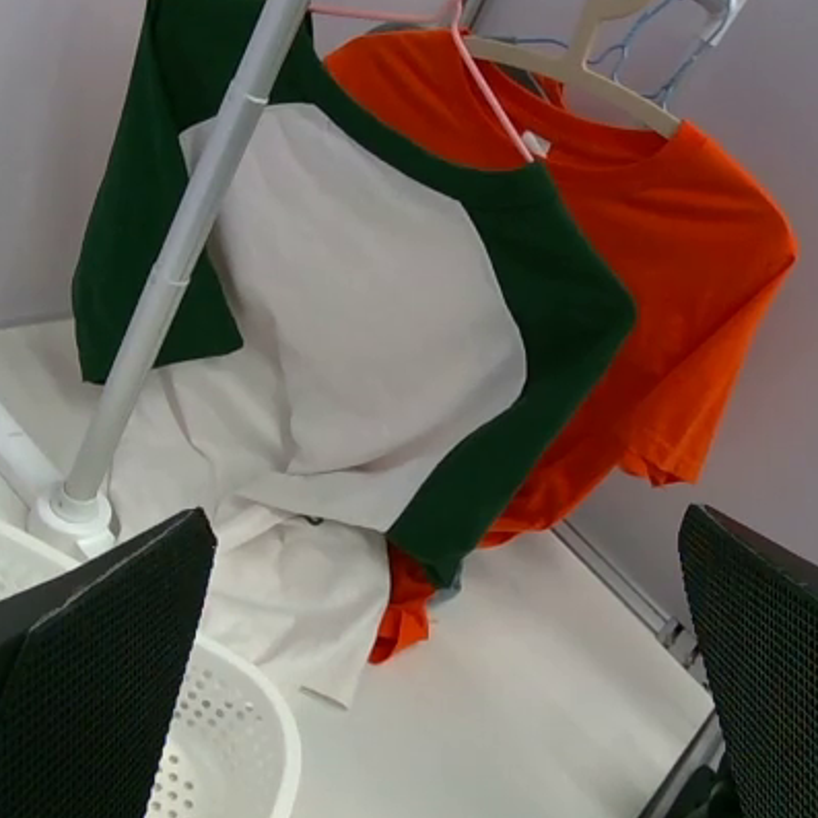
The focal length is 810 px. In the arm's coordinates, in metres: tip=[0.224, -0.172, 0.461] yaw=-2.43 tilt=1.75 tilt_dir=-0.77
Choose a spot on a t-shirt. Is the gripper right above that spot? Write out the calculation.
T-shirt: at (431, 310)
Spot straight below the gripper: below the picture
Error right in the picture: about 0.072 m
Error up in the picture: about 0.395 m
Picture right, in the arm's axes = (cos(yaw), sin(yaw)) = (cos(-2.43), sin(-2.43)) = (-0.757, -0.653)
Picture up, in the arm's axes = (-sin(yaw), cos(yaw)) = (0.653, -0.757)
Move = error right * picture right + error up * picture up = 0.072 * (-0.757, -0.653) + 0.395 * (0.653, -0.757) = (0.203, -0.346) m
Target = tip + move = (0.224, -0.172) + (0.203, -0.346) = (0.427, -0.518) m
Distance to move = sqrt(0.203^2 + (-0.346)^2) = 0.401 m
Lined up (within 0.02 m)? 0.401 >= 0.02, so no
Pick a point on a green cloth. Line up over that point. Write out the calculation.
Green cloth: at (573, 314)
Spot straight below the gripper: below the picture
Error right in the picture: about 0.150 m
Error up in the picture: about 0.358 m
Picture right, in the arm's axes = (cos(yaw), sin(yaw)) = (cos(-2.43), sin(-2.43)) = (-0.757, -0.653)
Picture up, in the arm's axes = (-sin(yaw), cos(yaw)) = (0.653, -0.757)
Move = error right * picture right + error up * picture up = 0.150 * (-0.757, -0.653) + 0.358 * (0.653, -0.757) = (0.120, -0.369) m
Target = tip + move = (0.224, -0.172) + (0.120, -0.369) = (0.344, -0.541) m
Distance to move = sqrt(0.120^2 + (-0.369)^2) = 0.388 m
Lined up already (within 0.02 m)? 0.388 >= 0.02, so no
